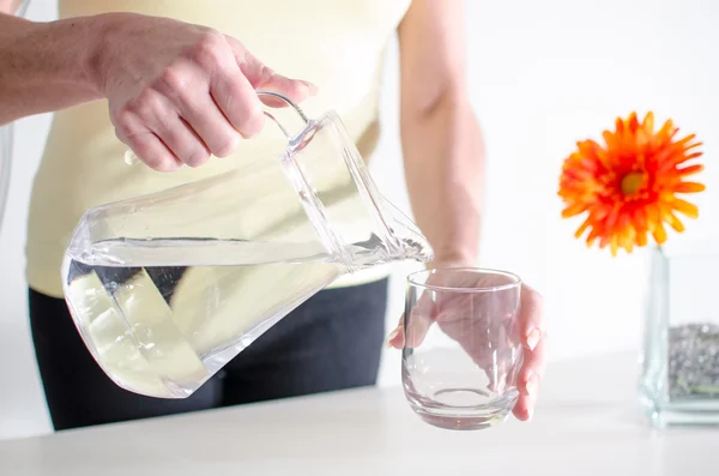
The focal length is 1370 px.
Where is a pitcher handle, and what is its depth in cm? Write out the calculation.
Position in the image: (259, 92)
Edges: (125, 157), (300, 107)
Size in the image = √((300 - 125)² + (157 - 107)²) = 182 px
True size ≈ 11.0 cm
Depth = focal length · true size / size in the image = 1370 · 11.0 / 182 = 82.8 cm
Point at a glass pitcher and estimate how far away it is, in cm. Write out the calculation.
Position in the image: (224, 257)
Edges: (80, 332), (372, 185)
Size in the image = √((372 - 80)² + (332 - 185)²) = 327 px
True size ≈ 18.8 cm
Depth = focal length · true size / size in the image = 1370 · 18.8 / 327 = 78.8 cm
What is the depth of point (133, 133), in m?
0.76
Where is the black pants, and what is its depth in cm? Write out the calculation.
Position in the image: (248, 378)
Edges: (42, 380), (382, 339)
Size in the image = √((382 - 42)² + (380 - 339)²) = 342 px
True size ≈ 28.9 cm
Depth = focal length · true size / size in the image = 1370 · 28.9 / 342 = 115.8 cm
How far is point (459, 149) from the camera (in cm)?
117.5
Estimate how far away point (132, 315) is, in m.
0.79
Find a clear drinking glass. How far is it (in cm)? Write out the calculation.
Position in the image: (461, 347)
Edges: (460, 428), (464, 269)
Size in the image = √((464 - 460)² + (428 - 269)²) = 159 px
True size ≈ 9.9 cm
Depth = focal length · true size / size in the image = 1370 · 9.9 / 159 = 85.3 cm
